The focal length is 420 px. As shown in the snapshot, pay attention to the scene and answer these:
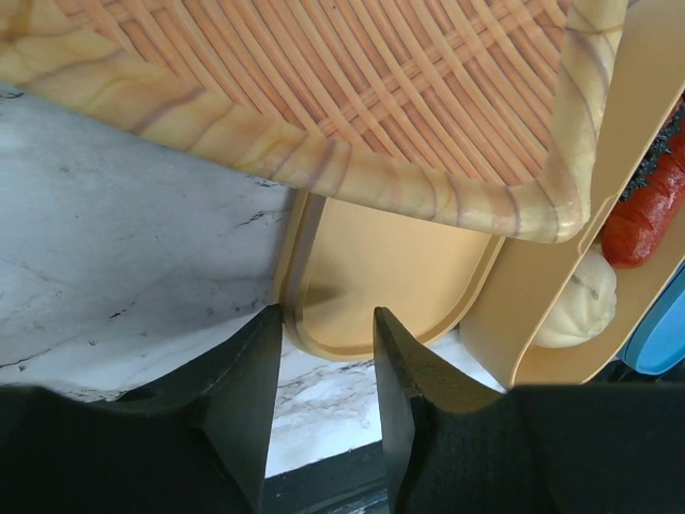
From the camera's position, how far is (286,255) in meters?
0.146

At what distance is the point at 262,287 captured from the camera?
0.153 meters

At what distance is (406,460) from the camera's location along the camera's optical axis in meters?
0.067

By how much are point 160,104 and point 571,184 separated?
0.291 feet

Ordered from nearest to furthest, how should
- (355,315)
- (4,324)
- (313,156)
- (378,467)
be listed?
1. (313,156)
2. (4,324)
3. (355,315)
4. (378,467)

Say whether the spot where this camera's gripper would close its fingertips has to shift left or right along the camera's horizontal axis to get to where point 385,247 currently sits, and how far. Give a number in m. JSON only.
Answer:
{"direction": "right", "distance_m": 0.022}

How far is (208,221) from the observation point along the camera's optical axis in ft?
0.429

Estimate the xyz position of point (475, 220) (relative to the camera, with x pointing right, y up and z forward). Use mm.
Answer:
(29, 9, 93)

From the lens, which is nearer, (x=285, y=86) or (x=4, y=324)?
(x=285, y=86)

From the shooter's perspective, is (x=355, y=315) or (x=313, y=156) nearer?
(x=313, y=156)

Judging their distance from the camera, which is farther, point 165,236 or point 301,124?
point 165,236

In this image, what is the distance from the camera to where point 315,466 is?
0.756ft

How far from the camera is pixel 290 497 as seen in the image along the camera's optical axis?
23.4 cm

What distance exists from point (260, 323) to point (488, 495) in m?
0.090

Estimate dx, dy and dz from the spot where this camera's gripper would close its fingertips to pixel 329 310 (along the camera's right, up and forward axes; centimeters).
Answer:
(0.0, 0.0, 1.7)

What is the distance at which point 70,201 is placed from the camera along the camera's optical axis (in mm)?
110

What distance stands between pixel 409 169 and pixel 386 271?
0.082 metres

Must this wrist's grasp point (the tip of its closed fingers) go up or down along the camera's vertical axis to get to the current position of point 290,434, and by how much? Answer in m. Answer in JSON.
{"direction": "down", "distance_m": 0.066}

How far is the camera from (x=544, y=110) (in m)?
0.099

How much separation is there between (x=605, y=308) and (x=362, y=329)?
0.130m

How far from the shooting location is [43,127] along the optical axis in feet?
0.325

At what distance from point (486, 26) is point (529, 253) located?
0.355ft

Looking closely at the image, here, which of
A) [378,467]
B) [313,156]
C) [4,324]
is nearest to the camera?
[313,156]

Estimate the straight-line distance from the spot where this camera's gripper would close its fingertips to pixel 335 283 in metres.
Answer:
0.016

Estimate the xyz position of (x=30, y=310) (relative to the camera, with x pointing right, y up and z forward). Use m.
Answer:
(-0.090, -0.014, 0.118)

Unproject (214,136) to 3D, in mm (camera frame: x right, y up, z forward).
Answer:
(-24, 23, 76)
